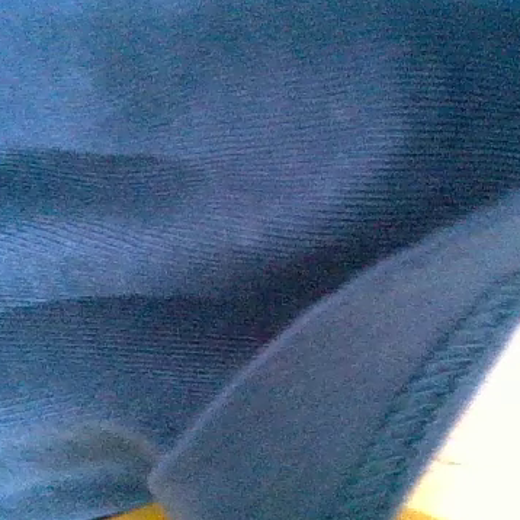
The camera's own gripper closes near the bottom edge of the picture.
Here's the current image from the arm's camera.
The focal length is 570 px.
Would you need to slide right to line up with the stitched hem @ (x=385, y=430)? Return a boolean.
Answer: True
